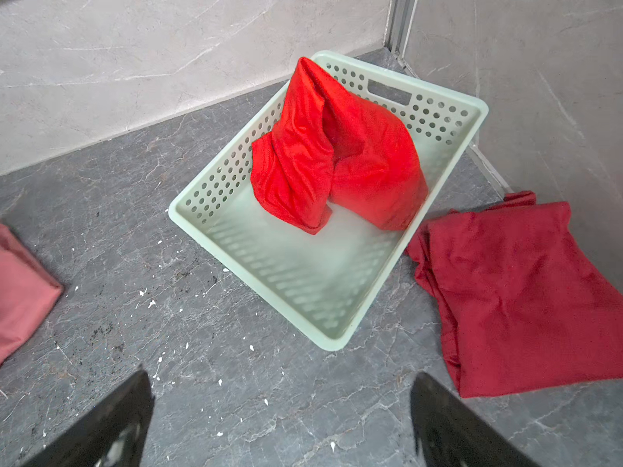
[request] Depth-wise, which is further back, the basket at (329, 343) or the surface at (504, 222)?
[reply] the surface at (504, 222)
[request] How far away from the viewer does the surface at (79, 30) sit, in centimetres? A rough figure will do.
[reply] 38 cm
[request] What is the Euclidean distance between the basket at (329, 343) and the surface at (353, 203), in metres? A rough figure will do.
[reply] 0.18 m
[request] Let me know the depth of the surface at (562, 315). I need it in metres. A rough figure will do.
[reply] 0.29 m
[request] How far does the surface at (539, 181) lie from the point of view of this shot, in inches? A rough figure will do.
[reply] 16 in
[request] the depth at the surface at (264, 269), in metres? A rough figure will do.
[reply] 0.36 m
